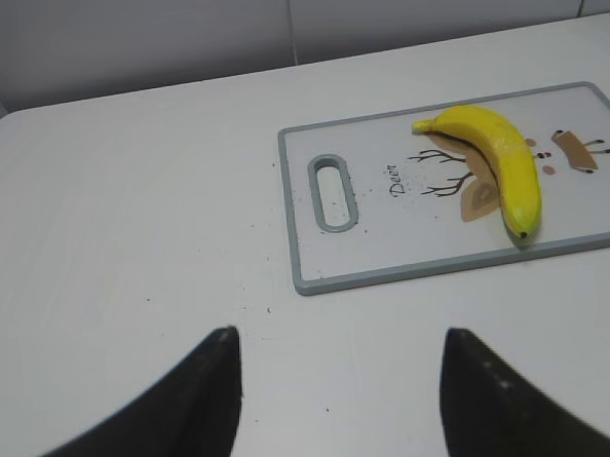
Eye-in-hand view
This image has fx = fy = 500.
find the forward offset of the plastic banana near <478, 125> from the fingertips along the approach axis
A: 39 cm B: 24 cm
A
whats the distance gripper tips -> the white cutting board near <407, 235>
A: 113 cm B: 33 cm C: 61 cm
B
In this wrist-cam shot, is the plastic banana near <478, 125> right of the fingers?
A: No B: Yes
B
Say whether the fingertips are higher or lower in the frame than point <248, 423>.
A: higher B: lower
A
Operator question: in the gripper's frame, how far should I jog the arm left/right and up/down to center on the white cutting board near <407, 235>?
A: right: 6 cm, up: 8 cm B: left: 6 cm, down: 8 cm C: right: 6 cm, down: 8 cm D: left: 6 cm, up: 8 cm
C
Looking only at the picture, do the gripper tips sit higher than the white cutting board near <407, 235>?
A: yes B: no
B
